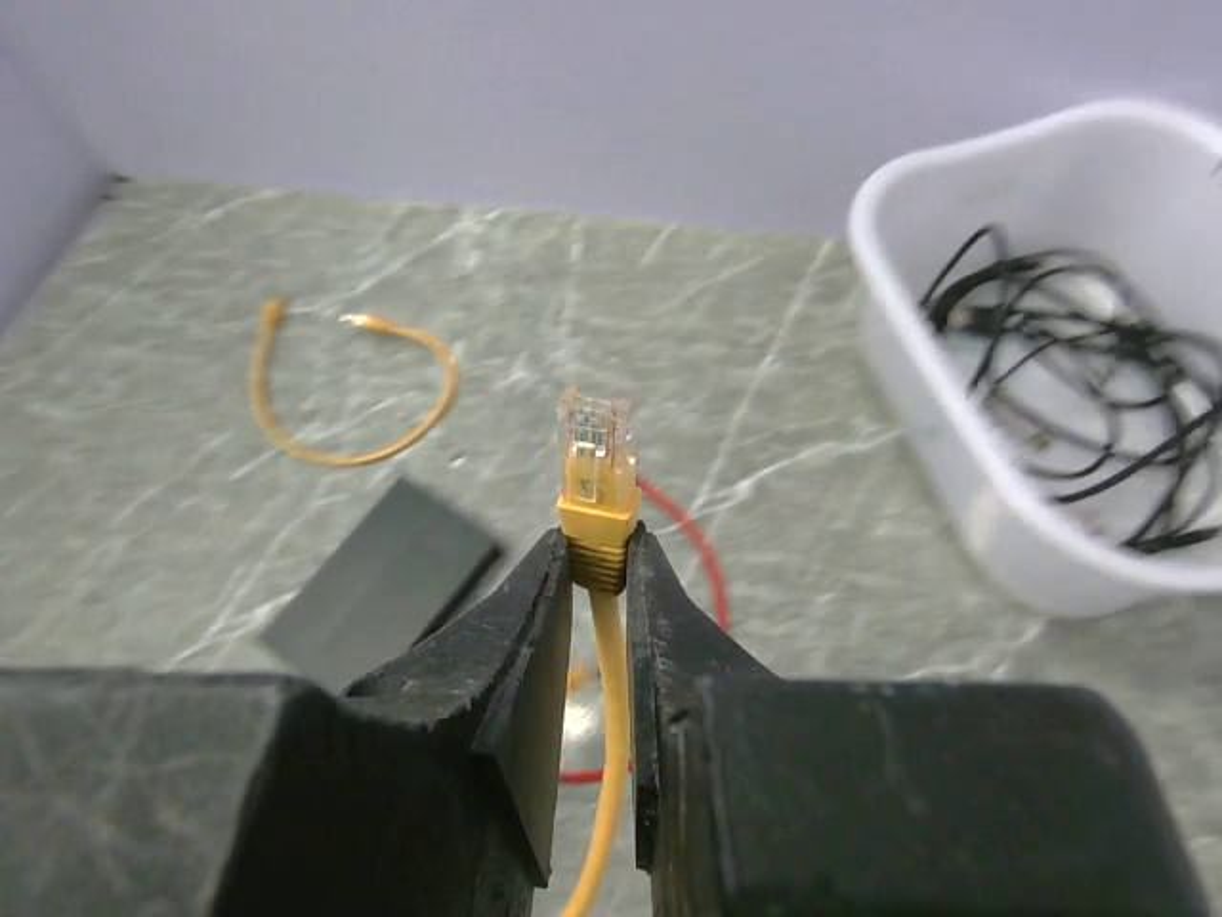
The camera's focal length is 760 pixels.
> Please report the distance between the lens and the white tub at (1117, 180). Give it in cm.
about 57.0cm
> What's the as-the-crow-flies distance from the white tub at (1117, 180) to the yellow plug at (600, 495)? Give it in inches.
about 24.3in
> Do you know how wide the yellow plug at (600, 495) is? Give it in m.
about 0.014m
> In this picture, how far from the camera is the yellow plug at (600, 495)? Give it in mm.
about 134mm
